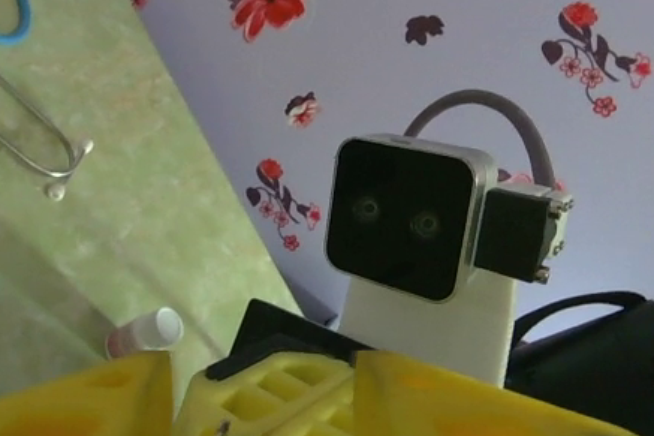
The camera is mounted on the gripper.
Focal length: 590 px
Prompt: Along the approach direction, how far is the small white cylinder past the fingertips? Answer in a sentence.
Response: The forward offset of the small white cylinder from the gripper's fingertips along the approach axis is 21 cm.

